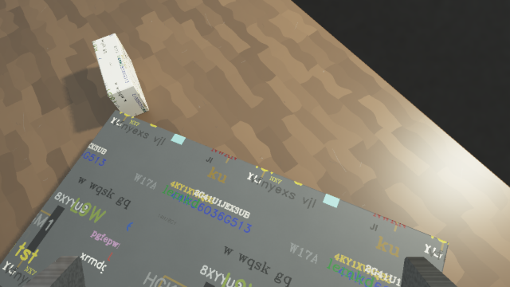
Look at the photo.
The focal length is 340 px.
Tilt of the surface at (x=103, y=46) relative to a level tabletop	0°
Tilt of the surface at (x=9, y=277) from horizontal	0°
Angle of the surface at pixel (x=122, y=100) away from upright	0°
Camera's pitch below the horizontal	62°
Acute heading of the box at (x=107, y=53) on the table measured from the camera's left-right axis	66°
